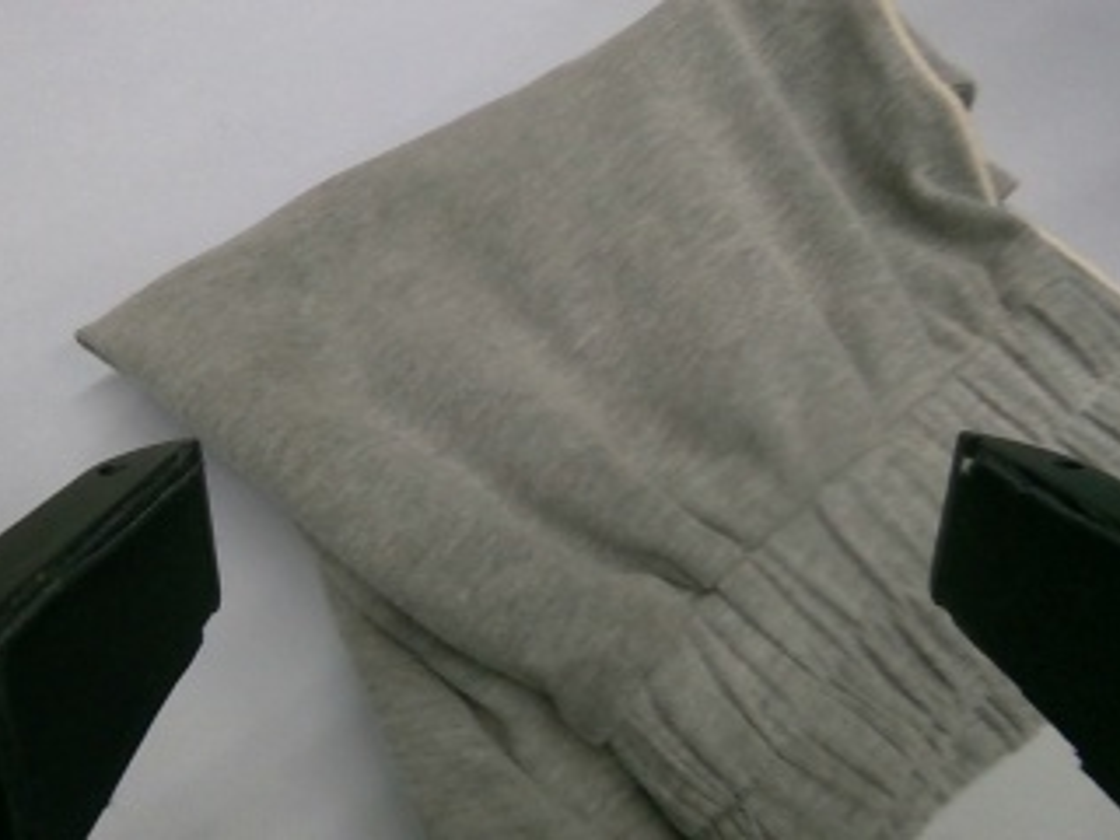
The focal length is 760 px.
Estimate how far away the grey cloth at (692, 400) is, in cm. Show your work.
True size ≈ 19.3 cm
Opposite edges: (486, 107), (961, 783)
Size in pixels = √((961 - 486)² + (783 - 107)²) = 826 px
Depth = focal length · true size / size in pixels = 760 · 19.3 / 826 = 17.8 cm
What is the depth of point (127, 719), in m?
0.07
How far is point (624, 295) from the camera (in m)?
0.18
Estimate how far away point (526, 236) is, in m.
0.19
